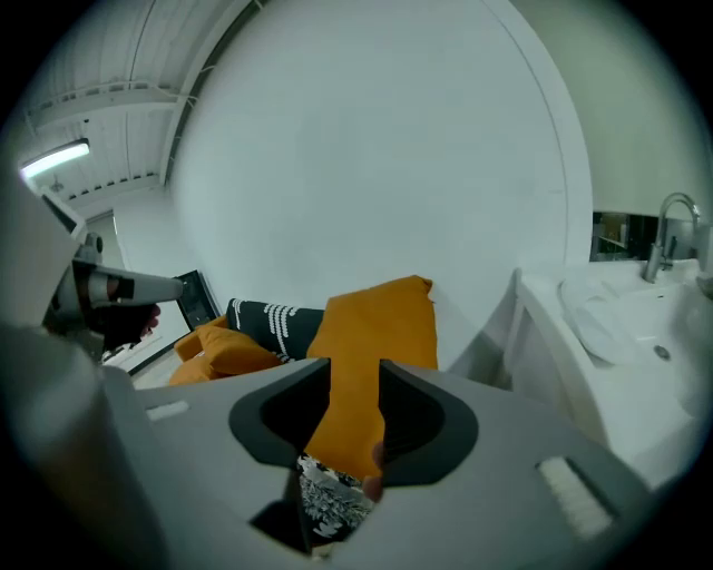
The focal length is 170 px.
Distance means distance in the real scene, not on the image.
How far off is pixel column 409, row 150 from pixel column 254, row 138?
72.5cm
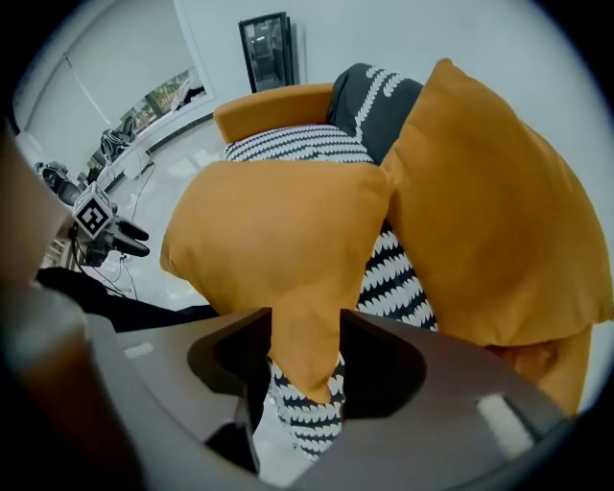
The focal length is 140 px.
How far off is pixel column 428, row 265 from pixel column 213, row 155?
184.7cm
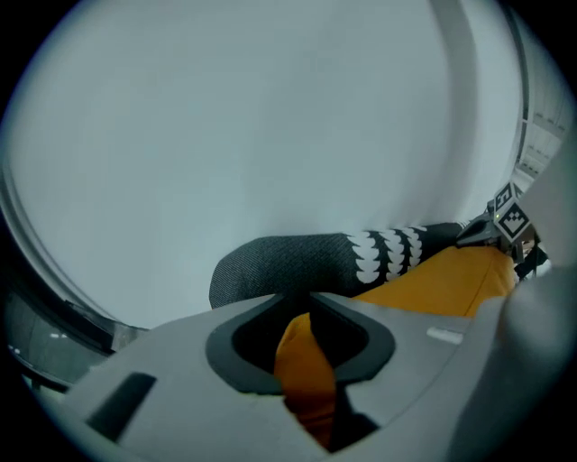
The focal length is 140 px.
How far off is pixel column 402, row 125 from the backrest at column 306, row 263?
22.9cm
